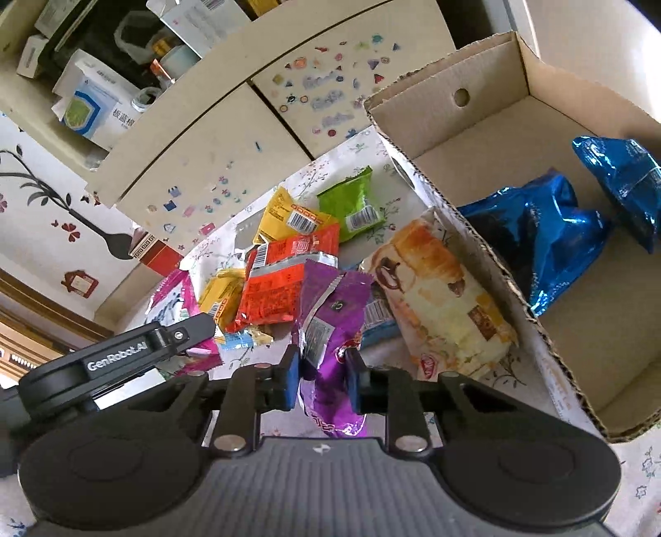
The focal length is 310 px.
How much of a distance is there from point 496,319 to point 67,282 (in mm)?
1421

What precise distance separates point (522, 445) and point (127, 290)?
4.402ft

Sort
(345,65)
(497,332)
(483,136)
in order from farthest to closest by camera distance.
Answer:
(345,65), (483,136), (497,332)

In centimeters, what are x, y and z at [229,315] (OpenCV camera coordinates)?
(-8.8, 3.2, 28.0)

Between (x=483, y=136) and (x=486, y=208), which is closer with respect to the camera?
(x=486, y=208)

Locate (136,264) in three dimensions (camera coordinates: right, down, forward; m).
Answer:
(-0.709, -0.066, 1.016)

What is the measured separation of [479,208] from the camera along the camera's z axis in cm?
16.8

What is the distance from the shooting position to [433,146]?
10.19 inches

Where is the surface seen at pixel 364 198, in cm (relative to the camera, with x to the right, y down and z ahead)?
(3.8, -7.6, 27.2)

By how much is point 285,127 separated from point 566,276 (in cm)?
34.5

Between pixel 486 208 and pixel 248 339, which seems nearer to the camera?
pixel 486 208

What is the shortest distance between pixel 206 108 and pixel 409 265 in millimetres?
299

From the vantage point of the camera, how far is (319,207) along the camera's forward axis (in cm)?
31.0

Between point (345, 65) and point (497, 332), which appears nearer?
point (497, 332)

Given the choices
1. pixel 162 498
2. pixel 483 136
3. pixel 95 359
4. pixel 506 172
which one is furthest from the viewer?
pixel 483 136

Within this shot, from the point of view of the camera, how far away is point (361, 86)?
12.74 inches

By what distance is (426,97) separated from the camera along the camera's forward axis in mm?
222

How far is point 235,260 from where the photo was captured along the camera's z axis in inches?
14.67

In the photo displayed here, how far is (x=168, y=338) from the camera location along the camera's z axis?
14.1cm

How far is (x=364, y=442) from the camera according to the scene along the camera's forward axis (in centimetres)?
5.7

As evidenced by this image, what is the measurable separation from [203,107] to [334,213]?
0.681 feet

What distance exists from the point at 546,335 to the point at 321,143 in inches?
13.98

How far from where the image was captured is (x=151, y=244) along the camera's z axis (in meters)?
0.622
